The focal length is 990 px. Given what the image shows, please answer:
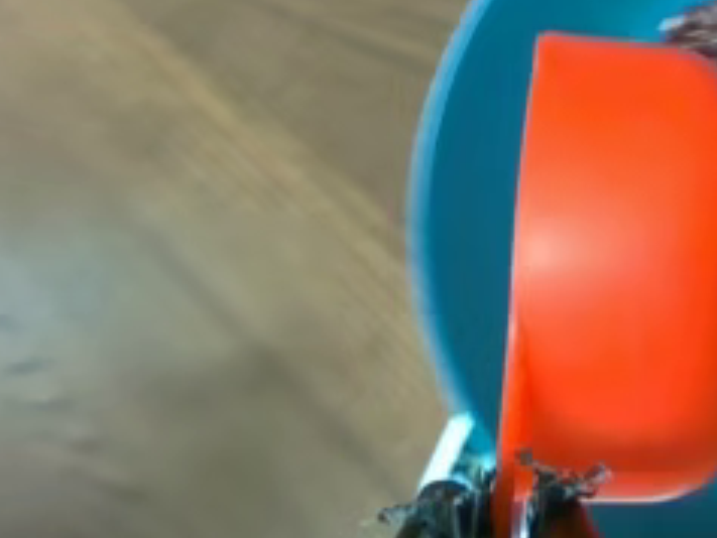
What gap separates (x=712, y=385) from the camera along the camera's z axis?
112 mm

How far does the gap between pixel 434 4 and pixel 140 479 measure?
0.770ft

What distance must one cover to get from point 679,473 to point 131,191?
15.03 inches

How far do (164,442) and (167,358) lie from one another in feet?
0.12

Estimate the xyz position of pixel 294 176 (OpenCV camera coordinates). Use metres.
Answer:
(-0.024, -0.038, 0.405)

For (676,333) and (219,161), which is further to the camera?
(219,161)

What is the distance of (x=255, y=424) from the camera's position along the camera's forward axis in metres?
0.41

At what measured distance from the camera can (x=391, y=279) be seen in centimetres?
36.8

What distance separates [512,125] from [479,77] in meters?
0.02

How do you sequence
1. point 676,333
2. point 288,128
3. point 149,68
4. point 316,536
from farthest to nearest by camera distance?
point 149,68 > point 288,128 > point 316,536 > point 676,333

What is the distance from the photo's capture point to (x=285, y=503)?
0.39 meters

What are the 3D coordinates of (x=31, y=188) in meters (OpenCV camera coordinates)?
(-0.158, -0.041, 0.516)

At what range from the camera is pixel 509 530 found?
85mm

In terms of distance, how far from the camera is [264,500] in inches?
15.67

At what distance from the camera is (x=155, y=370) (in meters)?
0.44

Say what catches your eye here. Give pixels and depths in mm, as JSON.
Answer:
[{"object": "scoop", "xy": [630, 258], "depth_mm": 109}]

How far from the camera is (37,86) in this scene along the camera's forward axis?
0.52 meters

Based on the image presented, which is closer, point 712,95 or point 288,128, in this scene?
point 712,95
